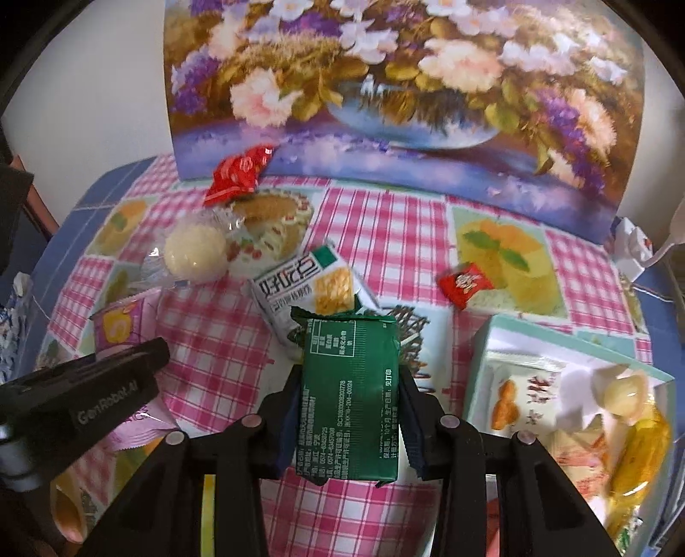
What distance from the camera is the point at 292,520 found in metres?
0.117

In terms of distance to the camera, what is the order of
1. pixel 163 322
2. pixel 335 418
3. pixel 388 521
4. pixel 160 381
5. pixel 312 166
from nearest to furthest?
pixel 335 418 < pixel 388 521 < pixel 160 381 < pixel 163 322 < pixel 312 166

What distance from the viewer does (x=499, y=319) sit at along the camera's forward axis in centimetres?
15.0

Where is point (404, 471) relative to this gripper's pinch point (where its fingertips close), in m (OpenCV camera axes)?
(0.034, 0.067, 0.004)

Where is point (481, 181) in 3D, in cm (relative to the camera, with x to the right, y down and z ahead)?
(14.1, -12.6, 22.9)

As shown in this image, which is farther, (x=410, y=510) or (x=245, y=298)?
(x=245, y=298)

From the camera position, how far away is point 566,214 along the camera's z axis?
21.6 centimetres

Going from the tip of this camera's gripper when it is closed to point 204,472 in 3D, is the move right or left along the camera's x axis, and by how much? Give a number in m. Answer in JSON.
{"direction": "left", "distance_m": 0.048}

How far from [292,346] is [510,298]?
17.7 cm

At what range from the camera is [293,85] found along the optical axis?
19.6 centimetres

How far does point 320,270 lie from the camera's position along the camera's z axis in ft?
0.564

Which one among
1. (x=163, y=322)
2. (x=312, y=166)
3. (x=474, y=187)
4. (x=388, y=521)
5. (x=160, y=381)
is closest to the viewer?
(x=388, y=521)

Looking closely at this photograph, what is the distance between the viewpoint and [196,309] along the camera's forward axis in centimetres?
19.3

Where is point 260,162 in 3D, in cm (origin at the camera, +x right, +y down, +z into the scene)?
(-8.9, -14.3, 23.2)

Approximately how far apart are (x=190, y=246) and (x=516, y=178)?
12.30 inches

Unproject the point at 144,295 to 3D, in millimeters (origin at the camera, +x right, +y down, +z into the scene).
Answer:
(-136, -4, 138)

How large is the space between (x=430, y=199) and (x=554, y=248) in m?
0.150

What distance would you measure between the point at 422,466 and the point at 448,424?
0.055 ft

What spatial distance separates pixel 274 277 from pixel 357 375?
10.0cm

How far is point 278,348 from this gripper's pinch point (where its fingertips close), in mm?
68

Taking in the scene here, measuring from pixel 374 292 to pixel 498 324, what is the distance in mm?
92

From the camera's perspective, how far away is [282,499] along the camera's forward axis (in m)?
0.125

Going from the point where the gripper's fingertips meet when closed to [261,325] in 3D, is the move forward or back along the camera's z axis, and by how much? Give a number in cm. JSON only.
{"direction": "forward", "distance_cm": 5.5}

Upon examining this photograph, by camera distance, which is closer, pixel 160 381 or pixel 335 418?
pixel 335 418

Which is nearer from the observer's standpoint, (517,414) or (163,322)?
(517,414)

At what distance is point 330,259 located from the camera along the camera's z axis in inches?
6.85

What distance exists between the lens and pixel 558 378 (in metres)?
0.136
